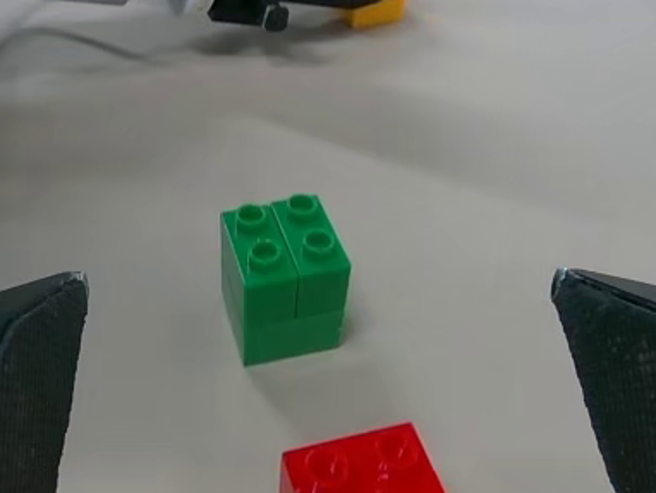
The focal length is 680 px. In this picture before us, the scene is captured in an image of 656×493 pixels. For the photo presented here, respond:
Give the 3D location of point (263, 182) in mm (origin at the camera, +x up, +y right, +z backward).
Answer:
(24, -25, -259)

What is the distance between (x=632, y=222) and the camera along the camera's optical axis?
0.263 metres

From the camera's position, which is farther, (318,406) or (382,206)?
(382,206)

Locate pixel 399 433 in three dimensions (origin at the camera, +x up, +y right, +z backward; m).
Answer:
(-0.040, 0.015, -0.150)

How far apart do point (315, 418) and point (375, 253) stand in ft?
0.220

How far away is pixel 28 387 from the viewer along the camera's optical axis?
7.5 cm

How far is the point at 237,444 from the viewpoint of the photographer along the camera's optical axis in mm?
186

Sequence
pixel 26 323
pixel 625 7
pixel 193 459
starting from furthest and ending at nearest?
1. pixel 625 7
2. pixel 193 459
3. pixel 26 323

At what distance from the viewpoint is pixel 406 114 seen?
301 millimetres

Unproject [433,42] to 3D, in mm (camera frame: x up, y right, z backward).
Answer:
(104, 53, -349)

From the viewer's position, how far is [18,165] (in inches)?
10.05

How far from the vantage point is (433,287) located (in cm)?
23.2

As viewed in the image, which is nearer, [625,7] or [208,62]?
[208,62]

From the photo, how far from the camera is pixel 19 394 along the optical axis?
7.2 centimetres

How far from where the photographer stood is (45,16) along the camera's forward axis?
1.117ft

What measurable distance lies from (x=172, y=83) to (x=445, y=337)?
171mm

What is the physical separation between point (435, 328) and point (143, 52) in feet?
0.656

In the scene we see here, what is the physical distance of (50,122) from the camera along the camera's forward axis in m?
0.276

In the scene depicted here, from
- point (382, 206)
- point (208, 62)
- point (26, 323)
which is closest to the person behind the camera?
point (26, 323)

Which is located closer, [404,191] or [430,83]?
[404,191]

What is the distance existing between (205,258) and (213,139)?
0.217ft

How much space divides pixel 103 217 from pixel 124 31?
0.139 meters

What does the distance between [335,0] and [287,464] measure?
24.1 cm
